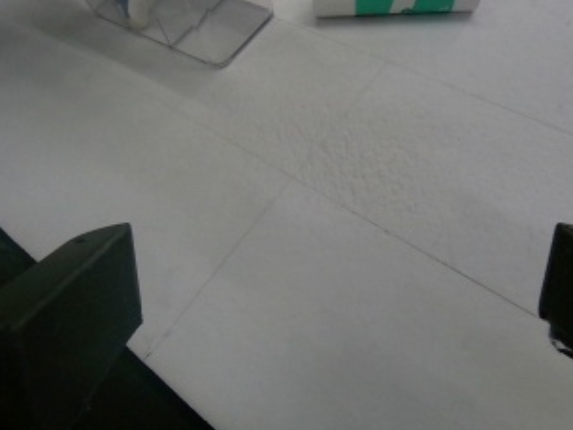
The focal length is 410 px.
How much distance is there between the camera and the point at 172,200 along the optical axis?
21.6cm

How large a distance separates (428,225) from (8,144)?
24.9 centimetres

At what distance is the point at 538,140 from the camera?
197 millimetres

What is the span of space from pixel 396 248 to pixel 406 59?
11.7cm

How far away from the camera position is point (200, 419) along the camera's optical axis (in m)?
0.167

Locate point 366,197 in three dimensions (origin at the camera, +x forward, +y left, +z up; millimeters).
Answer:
(198, -39, 9)

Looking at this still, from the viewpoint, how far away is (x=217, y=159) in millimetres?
223

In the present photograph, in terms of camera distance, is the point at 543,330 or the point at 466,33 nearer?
the point at 543,330

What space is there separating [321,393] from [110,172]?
0.161 metres

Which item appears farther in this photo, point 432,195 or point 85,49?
point 85,49

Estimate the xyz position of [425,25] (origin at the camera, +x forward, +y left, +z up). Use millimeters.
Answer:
(242, -84, 114)

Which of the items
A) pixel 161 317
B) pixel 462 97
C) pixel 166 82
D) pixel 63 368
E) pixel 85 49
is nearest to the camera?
pixel 63 368

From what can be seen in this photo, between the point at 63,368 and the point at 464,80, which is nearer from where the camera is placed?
the point at 63,368

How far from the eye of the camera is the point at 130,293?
3.53 inches

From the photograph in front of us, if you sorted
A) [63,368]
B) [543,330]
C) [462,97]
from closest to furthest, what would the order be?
[63,368], [543,330], [462,97]

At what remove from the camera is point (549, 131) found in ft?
0.650

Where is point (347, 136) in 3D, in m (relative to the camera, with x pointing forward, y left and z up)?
(0.216, -0.033, 0.041)

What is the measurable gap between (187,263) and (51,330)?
0.135 m

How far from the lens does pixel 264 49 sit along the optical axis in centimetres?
25.4

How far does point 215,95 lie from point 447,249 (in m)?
0.156

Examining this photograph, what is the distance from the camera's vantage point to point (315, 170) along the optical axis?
8.24 inches

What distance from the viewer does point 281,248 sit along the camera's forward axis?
0.638 ft

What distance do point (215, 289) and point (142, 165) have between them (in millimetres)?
87
